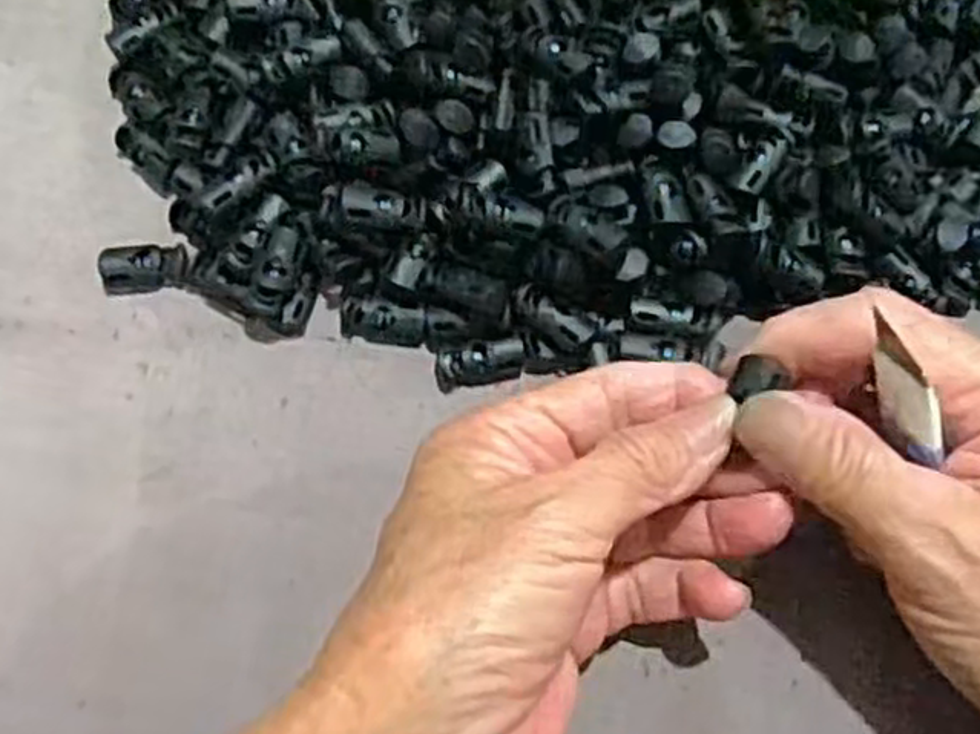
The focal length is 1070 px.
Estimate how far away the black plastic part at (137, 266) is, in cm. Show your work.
Endpoints: (97, 273), (188, 262)
Physical size ≈ 3.0 cm
Apparent size = √((188 - 97)² + (273 - 262)²) = 92 px
Distance = focal length · physical size / apparent size = 1070 · 3.0 / 92 = 34.9 cm
